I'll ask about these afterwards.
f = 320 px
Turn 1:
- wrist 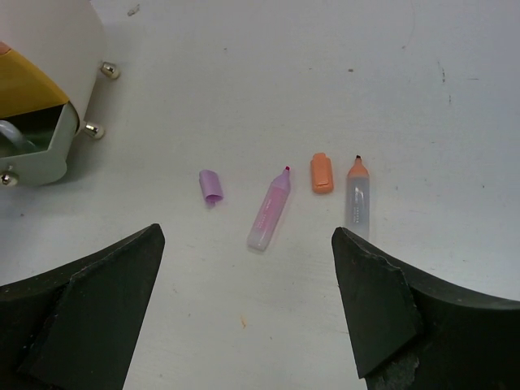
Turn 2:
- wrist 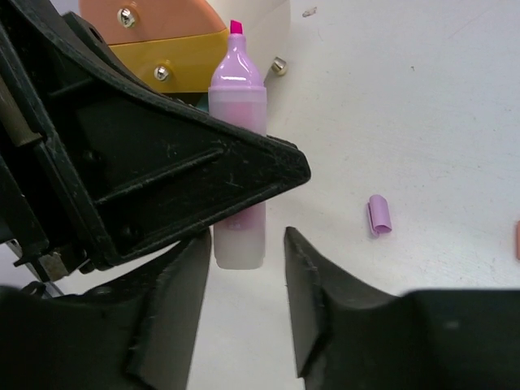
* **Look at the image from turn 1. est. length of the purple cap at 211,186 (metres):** 0.043
